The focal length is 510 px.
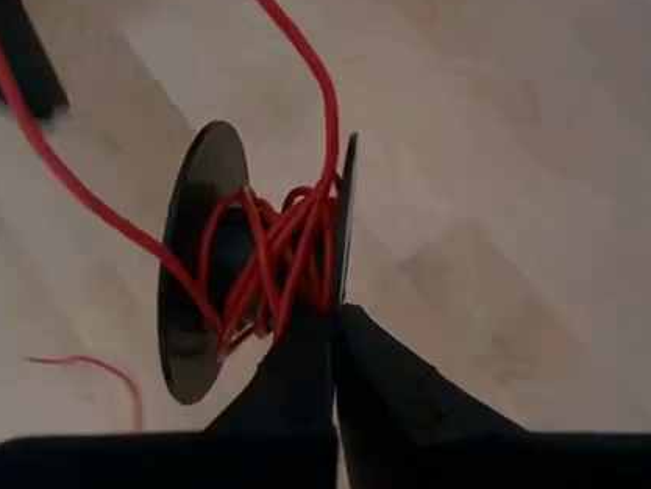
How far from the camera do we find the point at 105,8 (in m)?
0.311

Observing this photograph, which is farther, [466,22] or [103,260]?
[103,260]

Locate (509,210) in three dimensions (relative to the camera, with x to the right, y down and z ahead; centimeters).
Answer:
(9.1, -1.7, 25.6)

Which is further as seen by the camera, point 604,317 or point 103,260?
point 103,260

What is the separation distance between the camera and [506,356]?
0.818ft

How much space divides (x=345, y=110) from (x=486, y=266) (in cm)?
11.0

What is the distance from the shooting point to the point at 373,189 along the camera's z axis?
269 millimetres

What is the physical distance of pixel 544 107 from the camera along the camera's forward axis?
10.15 inches

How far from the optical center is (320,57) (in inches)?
11.08

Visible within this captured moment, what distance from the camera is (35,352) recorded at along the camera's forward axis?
0.296 metres

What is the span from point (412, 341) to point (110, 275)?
177mm

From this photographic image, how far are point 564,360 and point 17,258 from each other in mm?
315

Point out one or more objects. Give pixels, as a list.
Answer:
- thin red wire (277, 260)

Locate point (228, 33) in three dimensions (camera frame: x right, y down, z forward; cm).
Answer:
(-5.7, -12.4, 29.3)

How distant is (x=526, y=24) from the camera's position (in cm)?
26.4

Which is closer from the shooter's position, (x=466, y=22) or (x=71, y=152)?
(x=466, y=22)

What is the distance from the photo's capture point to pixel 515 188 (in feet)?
0.841

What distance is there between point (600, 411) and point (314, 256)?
0.197 meters
